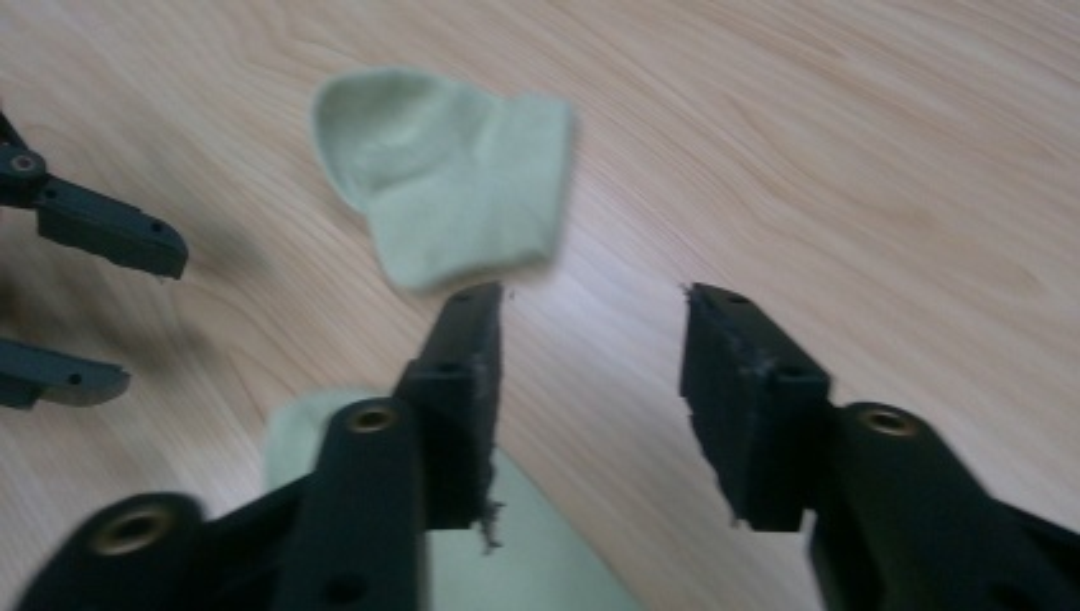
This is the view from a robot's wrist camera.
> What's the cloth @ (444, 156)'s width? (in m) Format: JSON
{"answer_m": 0.095}
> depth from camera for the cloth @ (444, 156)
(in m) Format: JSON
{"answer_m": 0.222}
